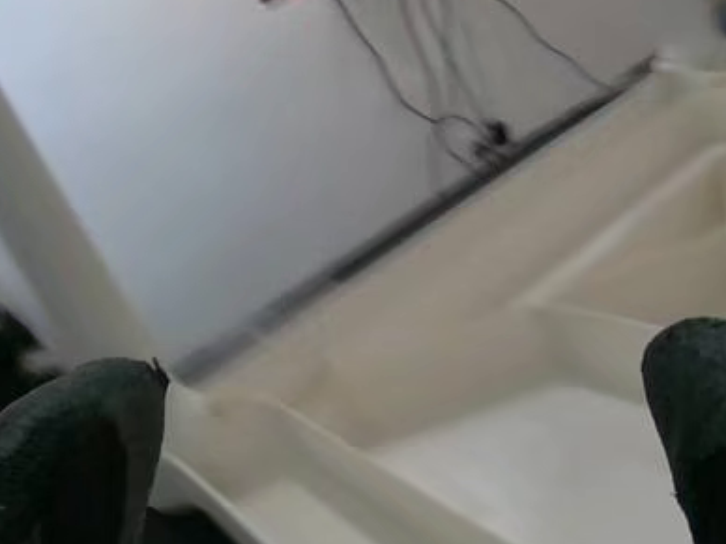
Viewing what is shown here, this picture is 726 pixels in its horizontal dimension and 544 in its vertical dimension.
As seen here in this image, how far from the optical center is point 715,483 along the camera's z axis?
3.19 inches

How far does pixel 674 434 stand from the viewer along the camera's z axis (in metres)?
0.09

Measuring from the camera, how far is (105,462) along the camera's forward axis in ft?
0.26

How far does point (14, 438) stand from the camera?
0.236ft

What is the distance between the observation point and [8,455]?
2.73 inches

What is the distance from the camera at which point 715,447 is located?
81 millimetres

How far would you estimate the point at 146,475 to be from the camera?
8.9 cm

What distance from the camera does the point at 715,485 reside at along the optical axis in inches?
3.19
